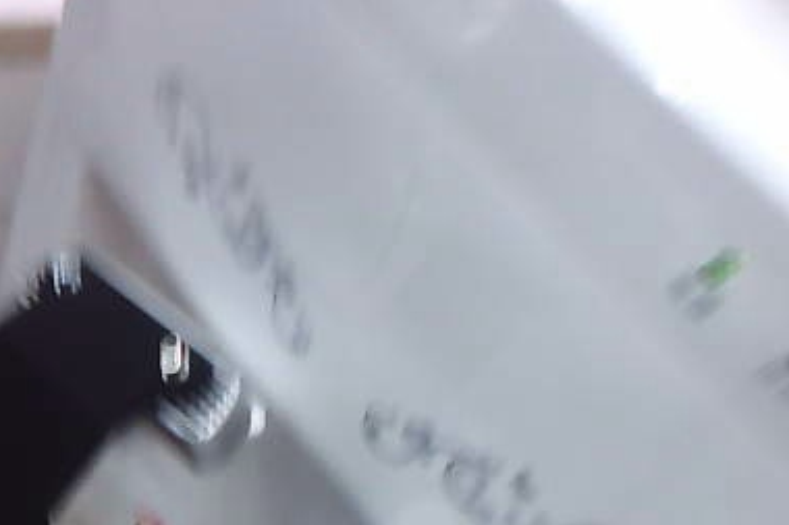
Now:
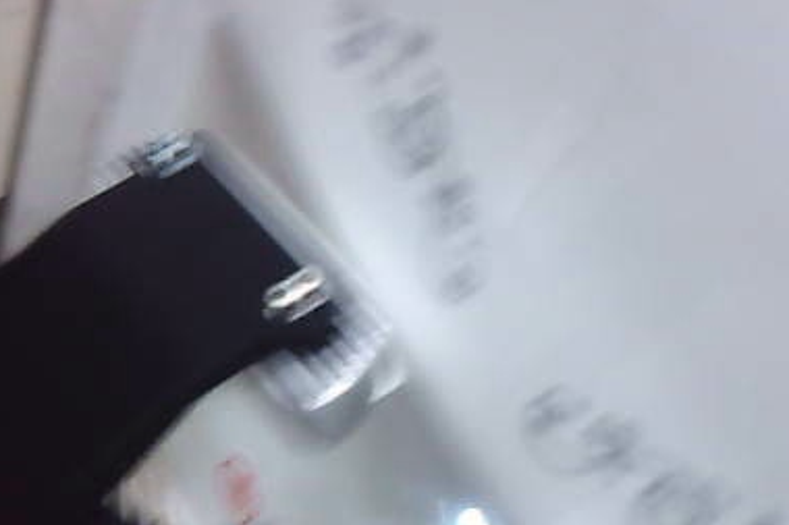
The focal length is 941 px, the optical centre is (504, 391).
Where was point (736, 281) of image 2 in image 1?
[474, 313]
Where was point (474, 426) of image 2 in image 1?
[328, 443]
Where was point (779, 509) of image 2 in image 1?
[529, 461]
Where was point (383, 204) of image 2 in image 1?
[237, 290]
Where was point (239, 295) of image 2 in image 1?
[136, 371]
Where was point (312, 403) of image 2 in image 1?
[200, 441]
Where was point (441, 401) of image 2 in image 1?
[302, 429]
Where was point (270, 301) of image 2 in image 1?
[159, 372]
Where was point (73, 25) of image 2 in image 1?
out of view
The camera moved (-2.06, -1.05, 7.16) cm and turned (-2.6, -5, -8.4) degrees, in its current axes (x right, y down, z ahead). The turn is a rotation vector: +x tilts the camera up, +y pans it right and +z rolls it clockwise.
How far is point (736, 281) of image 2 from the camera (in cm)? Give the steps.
Match in image 1: (474, 313)
Lens distortion: small
Corrected for the turn = (474, 313) rotated by (2.6, 5, 8.4) degrees = (571, 272)
Shift in x = 571 - 736 = -165 px
Pixels from centre = 571 - 504 = 67 px
Depth = (focal length * move right - pixels from centre * move ahead) / shift = (941 * (-2.06) - 67 * 7.16) / (-165) = (-1938.46 - 479.72) / (-165) = -2418.18 / (-165) = 14.7 cm
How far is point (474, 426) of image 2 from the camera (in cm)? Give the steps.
Match in image 1: (328, 443)
Lens distortion: small
Corrected for the turn = (328, 443) rotated by (2.6, 5, 8.4) degrees = (409, 380)
Shift in x = 409 - 474 = -65 px
Pixels from centre = 409 - 504 = -95 px
Depth = (focal length * move right - pixels from centre * move ahead) / shift = (941 * (-2.06) - (-95) * 7.16) / (-65) = (-1938.46 - (-680.2)) / (-65) = -1258.26 / (-65) = 19.4 cm
